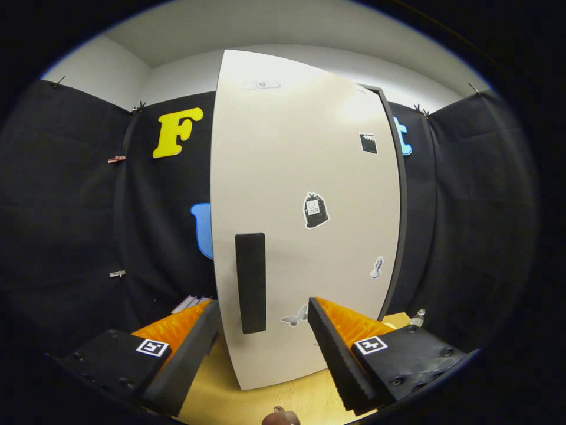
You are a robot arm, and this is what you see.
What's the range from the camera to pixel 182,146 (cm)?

Approx. 82.8 centimetres.

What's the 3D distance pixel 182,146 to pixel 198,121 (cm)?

Approx. 17.4 centimetres.

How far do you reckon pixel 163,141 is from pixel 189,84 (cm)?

Approx. 48.0 centimetres.

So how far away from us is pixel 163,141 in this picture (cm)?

Approx. 81.9 centimetres.

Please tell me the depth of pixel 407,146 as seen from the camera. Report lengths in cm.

Approx. 86.6 centimetres.

